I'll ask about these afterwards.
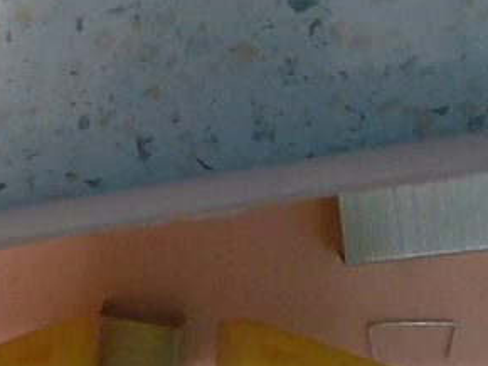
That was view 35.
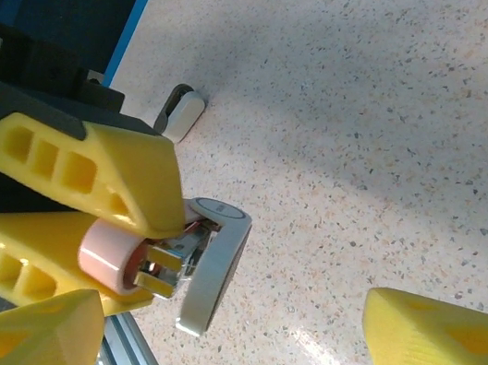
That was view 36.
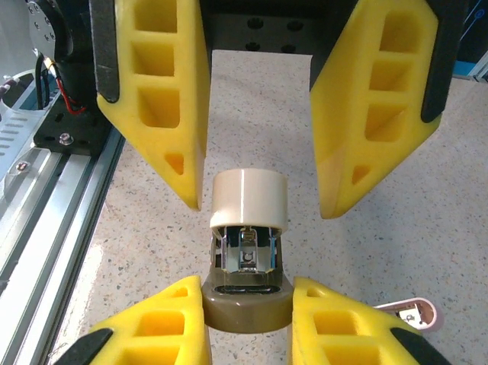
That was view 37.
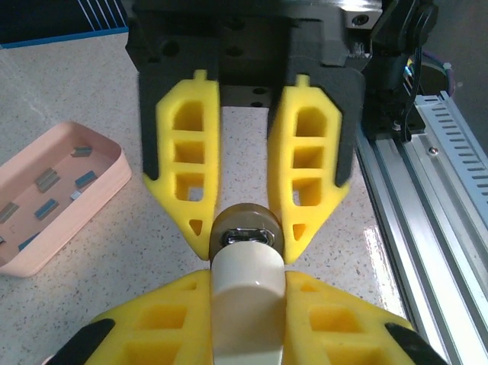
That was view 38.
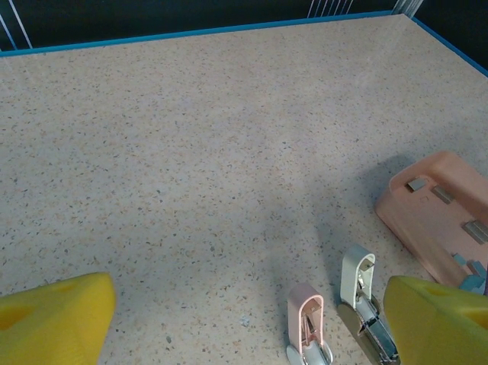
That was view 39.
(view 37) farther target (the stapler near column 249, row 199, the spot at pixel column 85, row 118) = spot at pixel column 85, row 118
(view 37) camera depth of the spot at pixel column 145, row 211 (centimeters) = 30.0
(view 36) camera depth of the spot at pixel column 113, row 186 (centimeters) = 9.9
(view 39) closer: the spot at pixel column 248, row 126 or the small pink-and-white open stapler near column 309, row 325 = small pink-and-white open stapler near column 309, row 325
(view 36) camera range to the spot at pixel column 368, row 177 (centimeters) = 23.7
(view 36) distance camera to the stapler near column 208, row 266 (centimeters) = 10.5
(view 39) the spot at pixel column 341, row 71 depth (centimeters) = 50.3
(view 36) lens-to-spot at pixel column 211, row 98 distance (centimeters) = 39.0
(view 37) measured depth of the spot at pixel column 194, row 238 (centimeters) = 29.1
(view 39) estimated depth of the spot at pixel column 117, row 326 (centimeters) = 23.6
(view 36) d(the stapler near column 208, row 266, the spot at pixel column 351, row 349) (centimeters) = 15.0
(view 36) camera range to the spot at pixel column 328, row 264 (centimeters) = 24.0
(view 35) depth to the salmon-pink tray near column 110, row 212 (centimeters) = 9.0
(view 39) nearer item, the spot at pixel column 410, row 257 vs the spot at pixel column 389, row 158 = spot at pixel column 410, row 257
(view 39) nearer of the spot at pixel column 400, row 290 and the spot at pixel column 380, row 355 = spot at pixel column 400, row 290
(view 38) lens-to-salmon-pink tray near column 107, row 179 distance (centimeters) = 33.8
